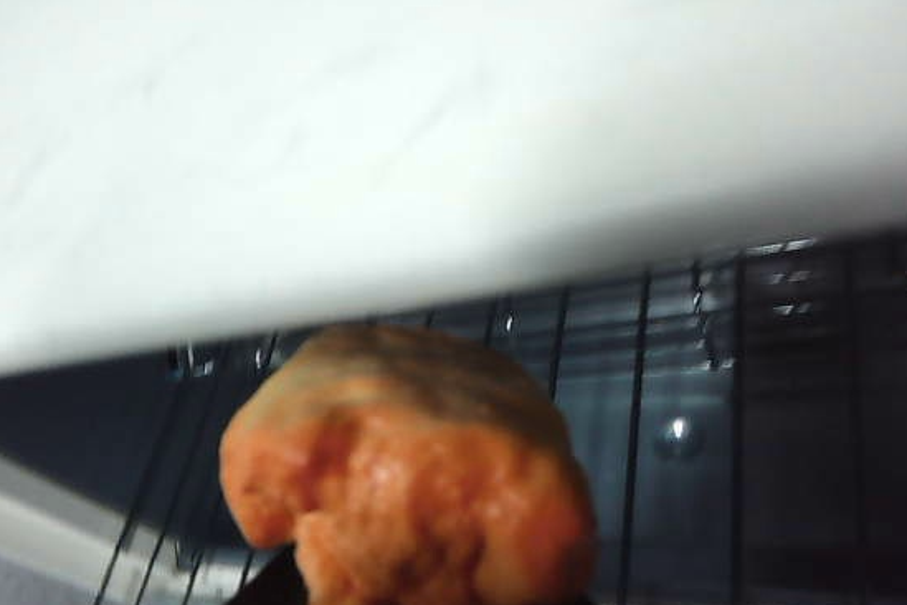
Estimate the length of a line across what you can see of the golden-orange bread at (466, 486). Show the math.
True span ≈ 3.4 cm
Edges: (304, 575), (566, 432)
Span in the image = √((566 − 304)² + (575 − 432)²) = 298 px
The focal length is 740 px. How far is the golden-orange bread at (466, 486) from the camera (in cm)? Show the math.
Distance from the camera = focal length × true span ÷ span in the image = 740 × 3.4 ÷ 298 = 8.4 cm
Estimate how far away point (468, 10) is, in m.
0.073
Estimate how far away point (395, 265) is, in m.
0.061
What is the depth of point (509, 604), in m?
0.079
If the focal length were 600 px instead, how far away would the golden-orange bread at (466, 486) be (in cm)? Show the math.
Distance from the camera = focal length × true span ÷ span in the image = 600 × 3.4 ÷ 298 = 6.8 cm
